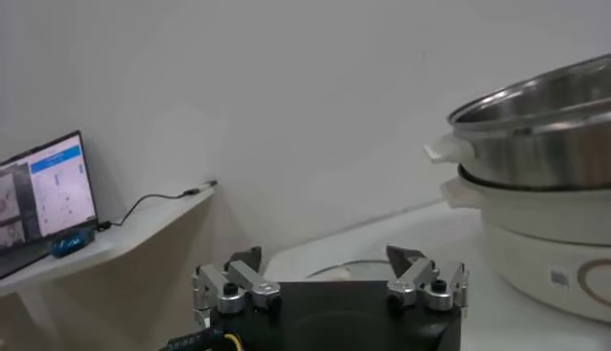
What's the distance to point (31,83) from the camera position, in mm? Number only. 767
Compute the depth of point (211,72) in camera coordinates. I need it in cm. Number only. 70.6
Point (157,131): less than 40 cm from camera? no
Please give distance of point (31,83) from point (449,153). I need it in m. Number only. 0.960
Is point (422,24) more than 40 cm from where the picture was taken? yes
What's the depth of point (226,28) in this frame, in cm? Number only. 67.8
